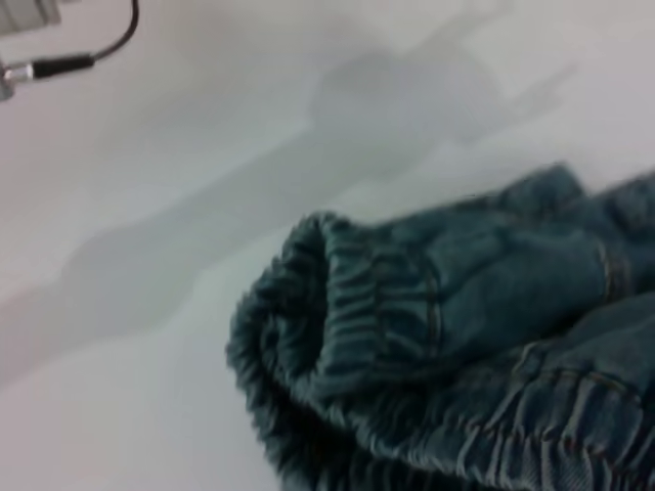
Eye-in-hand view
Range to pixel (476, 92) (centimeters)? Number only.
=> 37.1
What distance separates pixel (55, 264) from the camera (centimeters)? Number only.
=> 40.2
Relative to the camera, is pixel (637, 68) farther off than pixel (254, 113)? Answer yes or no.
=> no
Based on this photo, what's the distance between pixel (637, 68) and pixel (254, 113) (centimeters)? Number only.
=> 23.3
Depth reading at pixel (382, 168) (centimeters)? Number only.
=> 36.3
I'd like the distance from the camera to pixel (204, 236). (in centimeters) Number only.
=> 37.5
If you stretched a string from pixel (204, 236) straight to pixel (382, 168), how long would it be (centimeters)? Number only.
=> 11.5
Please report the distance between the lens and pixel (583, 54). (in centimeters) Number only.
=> 36.1
